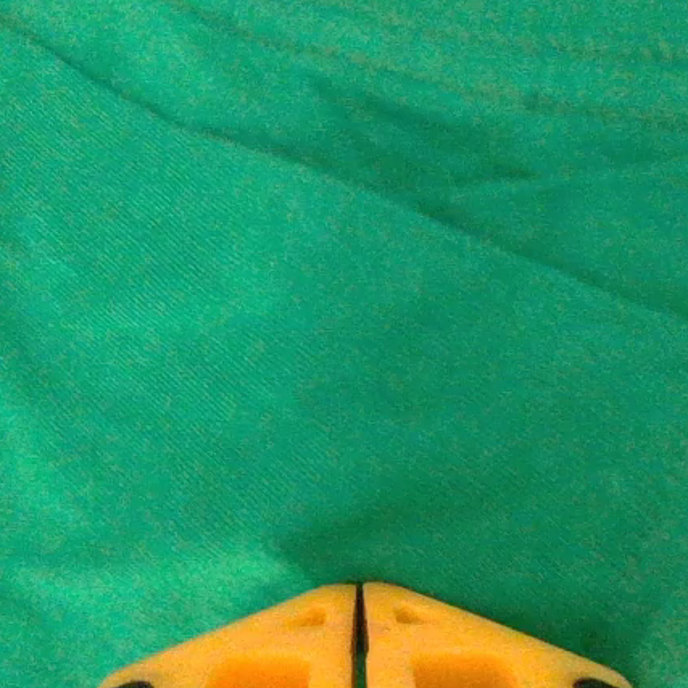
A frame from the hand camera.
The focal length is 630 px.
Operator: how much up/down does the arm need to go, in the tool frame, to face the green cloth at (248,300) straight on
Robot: up 41 mm
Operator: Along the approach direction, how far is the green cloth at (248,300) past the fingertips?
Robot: 21 mm
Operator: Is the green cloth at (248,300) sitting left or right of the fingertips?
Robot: left
